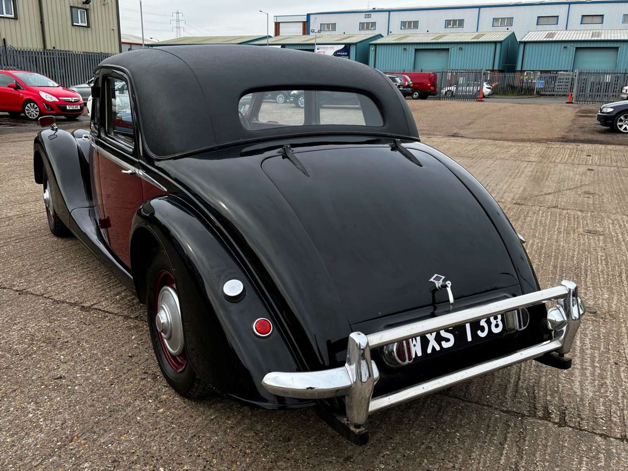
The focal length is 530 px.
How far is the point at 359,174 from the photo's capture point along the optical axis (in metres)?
2.59

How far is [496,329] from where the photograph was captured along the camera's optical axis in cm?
223

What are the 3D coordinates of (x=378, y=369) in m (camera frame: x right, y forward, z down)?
(0.24, 2.01, 0.50)

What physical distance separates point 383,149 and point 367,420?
4.75ft

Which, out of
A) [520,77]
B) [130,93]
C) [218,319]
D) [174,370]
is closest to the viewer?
[218,319]

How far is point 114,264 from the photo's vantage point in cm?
331

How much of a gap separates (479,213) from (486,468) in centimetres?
116

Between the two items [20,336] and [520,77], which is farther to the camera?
[520,77]

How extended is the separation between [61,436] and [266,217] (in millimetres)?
1262

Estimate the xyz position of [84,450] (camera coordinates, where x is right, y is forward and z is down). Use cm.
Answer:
(-93, 217, 87)

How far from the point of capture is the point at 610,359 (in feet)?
9.60

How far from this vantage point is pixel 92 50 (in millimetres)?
27750

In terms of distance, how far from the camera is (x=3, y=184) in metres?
7.19

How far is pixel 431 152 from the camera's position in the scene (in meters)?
3.05

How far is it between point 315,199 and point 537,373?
1525 mm

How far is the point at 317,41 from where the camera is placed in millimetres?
49281

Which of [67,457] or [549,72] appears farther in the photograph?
[549,72]

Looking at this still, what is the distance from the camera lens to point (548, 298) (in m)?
2.18

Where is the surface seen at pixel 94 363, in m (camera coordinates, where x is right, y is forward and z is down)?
(-1.15, 2.80, 0.67)

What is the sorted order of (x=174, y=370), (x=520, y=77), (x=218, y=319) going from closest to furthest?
(x=218, y=319), (x=174, y=370), (x=520, y=77)

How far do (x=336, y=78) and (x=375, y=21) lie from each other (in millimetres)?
60246

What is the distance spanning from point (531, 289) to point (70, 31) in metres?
29.4

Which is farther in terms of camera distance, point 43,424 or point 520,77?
point 520,77
